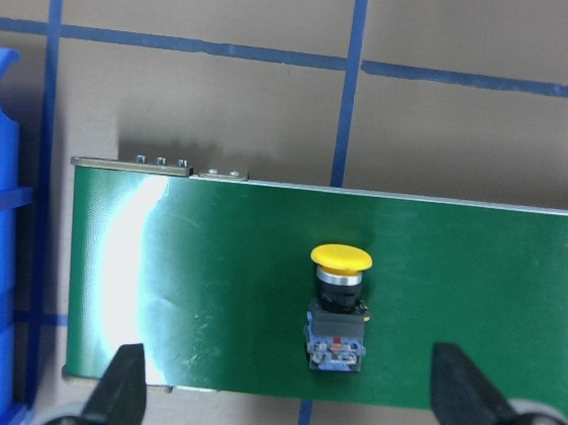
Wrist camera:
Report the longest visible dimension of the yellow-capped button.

4.1 cm.

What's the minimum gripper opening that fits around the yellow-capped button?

2.1 cm.

